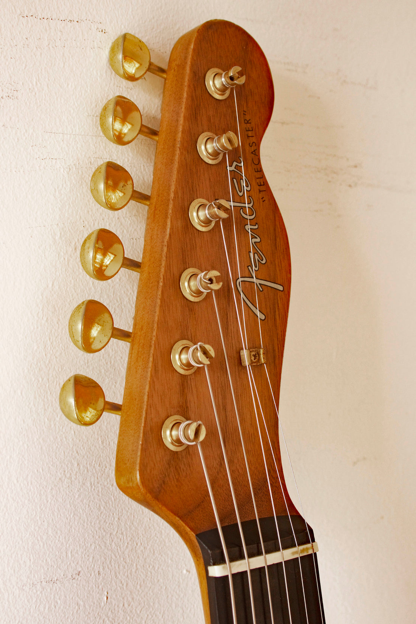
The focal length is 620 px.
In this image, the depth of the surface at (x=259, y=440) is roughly 251 mm.
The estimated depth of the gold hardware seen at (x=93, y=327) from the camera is 225 mm.
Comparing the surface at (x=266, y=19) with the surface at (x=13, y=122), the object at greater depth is the surface at (x=266, y=19).
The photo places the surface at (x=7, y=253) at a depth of 255 mm.
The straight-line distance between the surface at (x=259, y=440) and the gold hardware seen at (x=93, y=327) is 81 mm.
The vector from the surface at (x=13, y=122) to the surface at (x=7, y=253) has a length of 55 mm.
